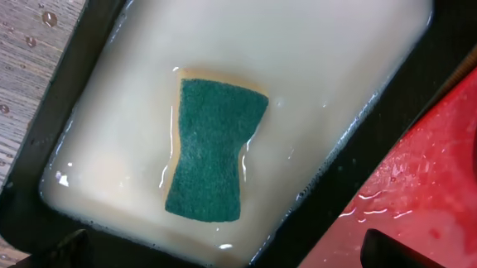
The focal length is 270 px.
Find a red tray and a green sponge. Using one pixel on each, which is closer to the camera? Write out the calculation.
Red tray: pixel (442, 190), depth ≈ 24.0 cm
Green sponge: pixel (210, 149), depth ≈ 18.2 cm
Compare the depths: 18.2 < 24.0
Closer to the camera: green sponge
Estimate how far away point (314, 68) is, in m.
0.181
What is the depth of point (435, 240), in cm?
26.1
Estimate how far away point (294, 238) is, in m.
0.205
